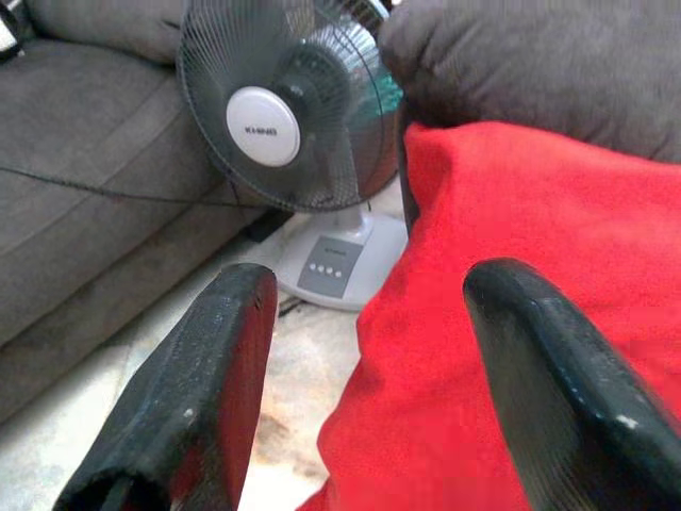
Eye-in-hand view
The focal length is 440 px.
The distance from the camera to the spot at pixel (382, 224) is 87.2 cm.
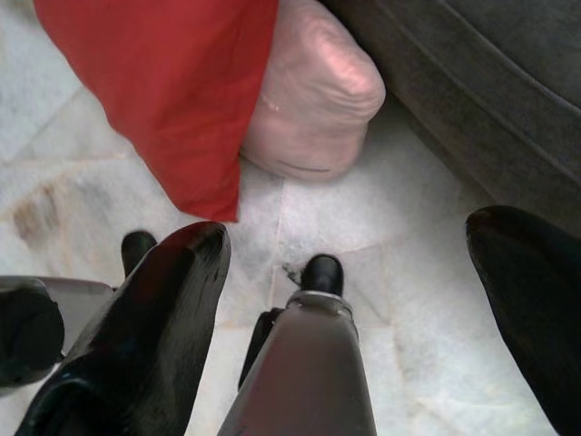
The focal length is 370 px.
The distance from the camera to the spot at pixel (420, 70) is 27.5 cm.
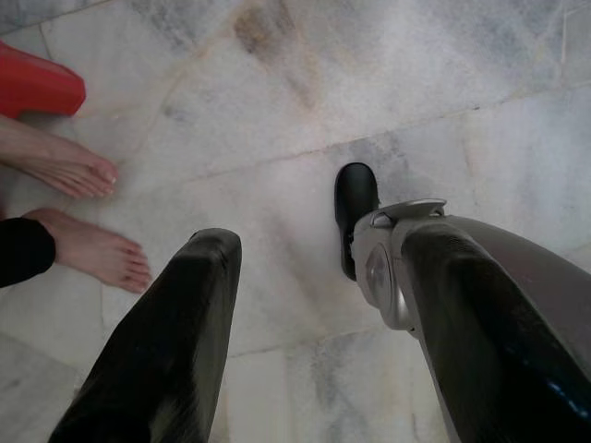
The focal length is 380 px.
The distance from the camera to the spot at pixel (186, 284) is 6.8 cm.
